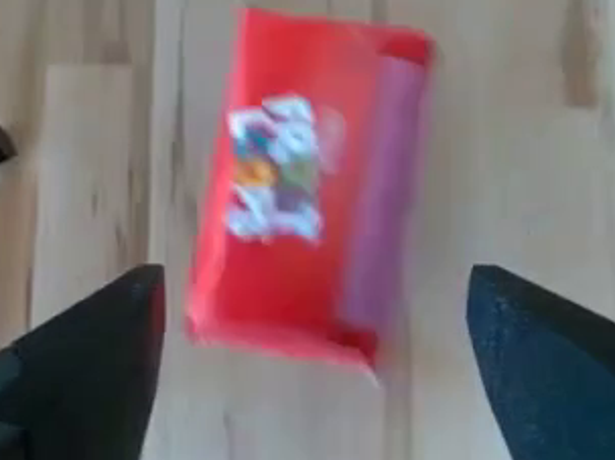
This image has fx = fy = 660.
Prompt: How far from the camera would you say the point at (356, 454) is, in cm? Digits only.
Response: 24.4

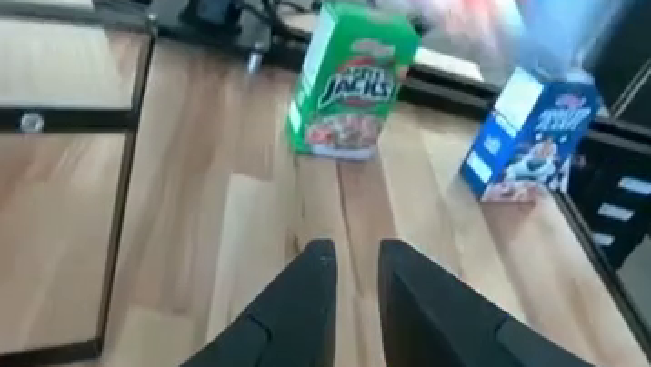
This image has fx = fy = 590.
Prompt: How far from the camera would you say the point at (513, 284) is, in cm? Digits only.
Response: 45.3

